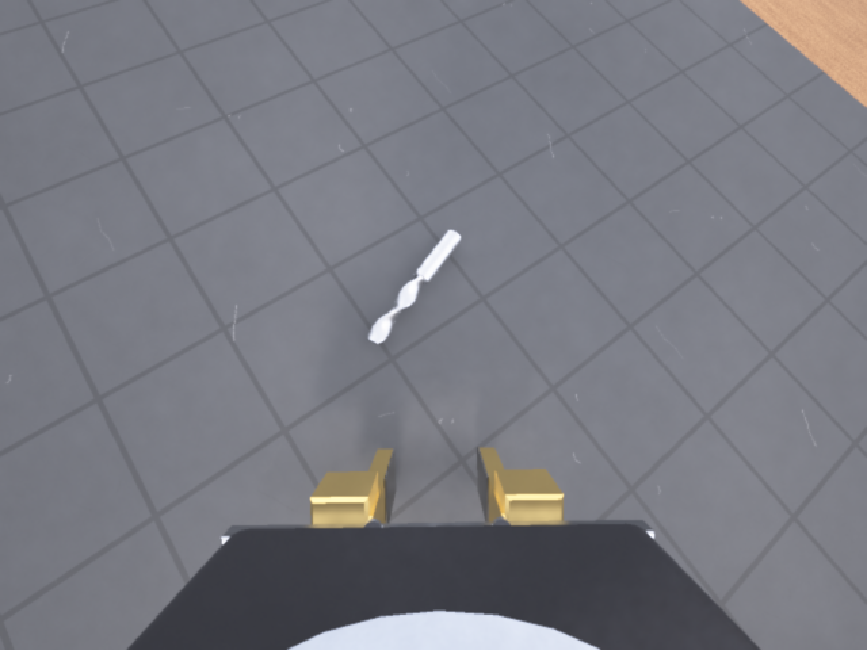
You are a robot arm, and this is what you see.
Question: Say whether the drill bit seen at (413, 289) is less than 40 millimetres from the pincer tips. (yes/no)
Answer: No.

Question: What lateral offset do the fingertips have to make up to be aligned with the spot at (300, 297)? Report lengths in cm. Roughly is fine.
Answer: Left by 7 centimetres.

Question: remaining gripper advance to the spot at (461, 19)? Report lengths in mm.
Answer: Approximately 101 millimetres.

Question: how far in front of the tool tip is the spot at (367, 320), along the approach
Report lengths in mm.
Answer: Approximately 25 millimetres.

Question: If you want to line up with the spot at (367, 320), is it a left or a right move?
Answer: Left.

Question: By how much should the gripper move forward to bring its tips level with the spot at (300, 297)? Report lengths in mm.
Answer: Approximately 25 millimetres.

